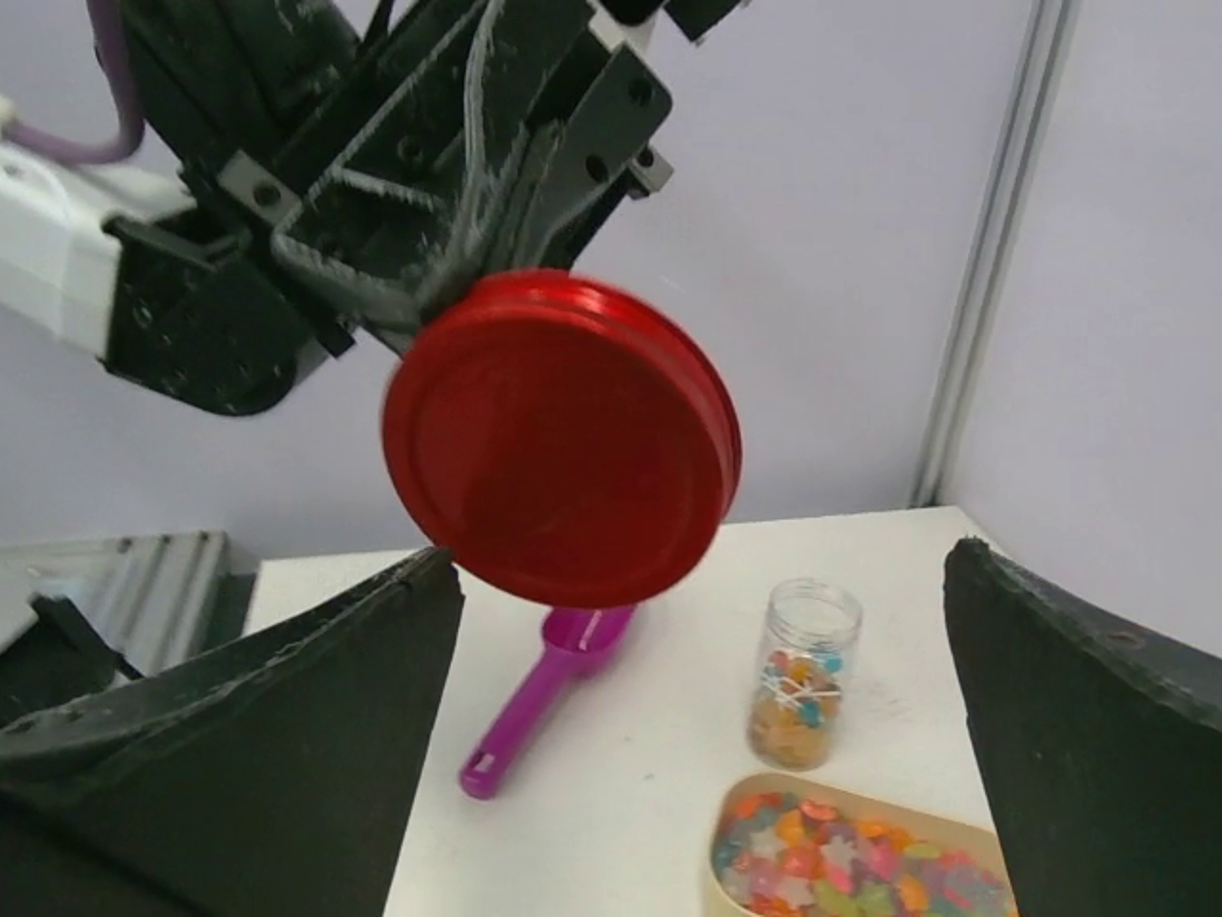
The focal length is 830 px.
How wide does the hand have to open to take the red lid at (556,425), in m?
0.060 m.

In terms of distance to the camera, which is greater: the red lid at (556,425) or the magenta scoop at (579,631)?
The magenta scoop.

